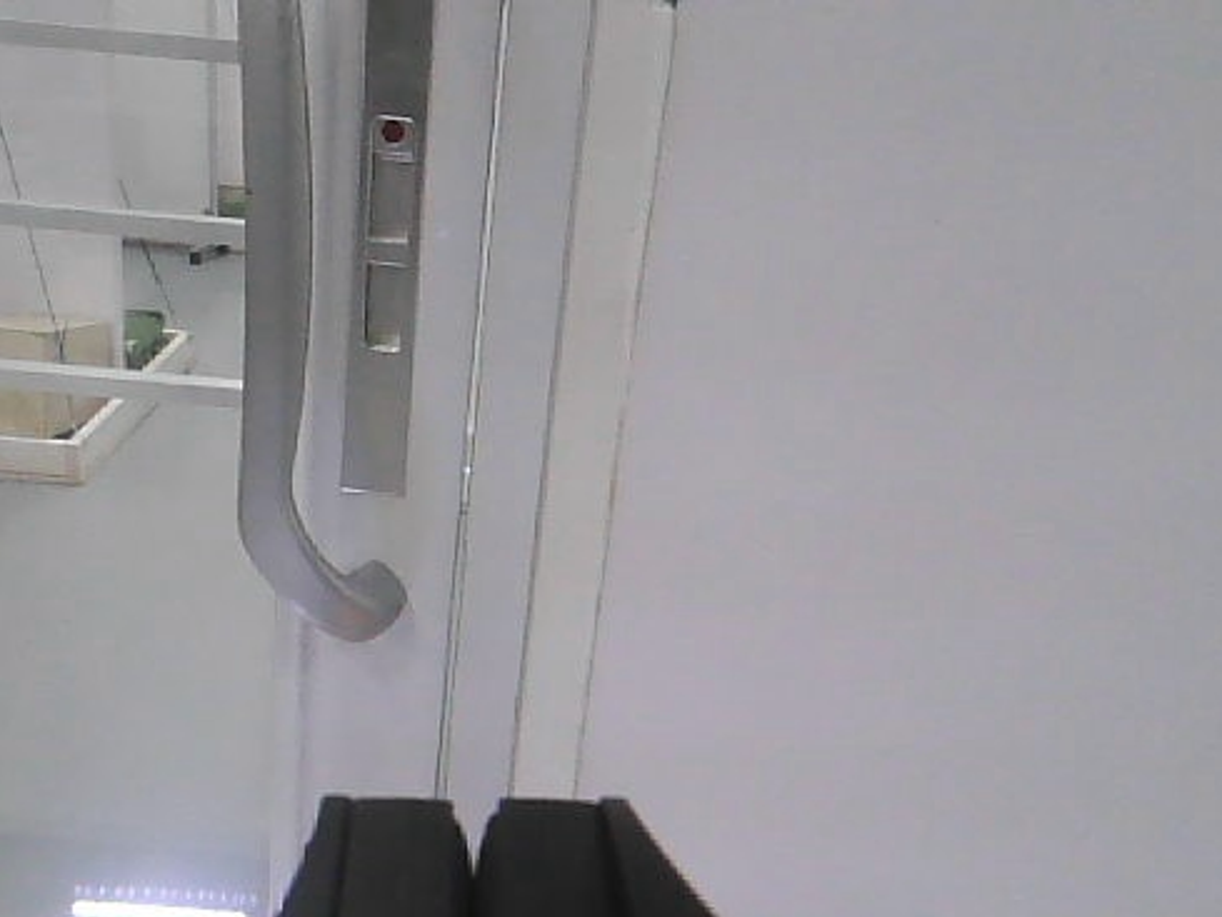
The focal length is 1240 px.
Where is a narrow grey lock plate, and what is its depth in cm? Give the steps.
Location: (401, 36)
Endpoints: (357, 244), (419, 247)
Size in pixels = √((419 − 357)² + (247 − 244)²) = 62 px
Real size ≈ 2.5 cm
Depth = focal length × real size / size in pixels = 1240 × 2.5 / 62 = 50.0 cm
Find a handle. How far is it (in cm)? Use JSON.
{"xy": [356, 605], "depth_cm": 51.7}
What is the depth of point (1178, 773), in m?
0.601
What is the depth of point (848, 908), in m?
0.626
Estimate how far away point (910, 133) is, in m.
0.498
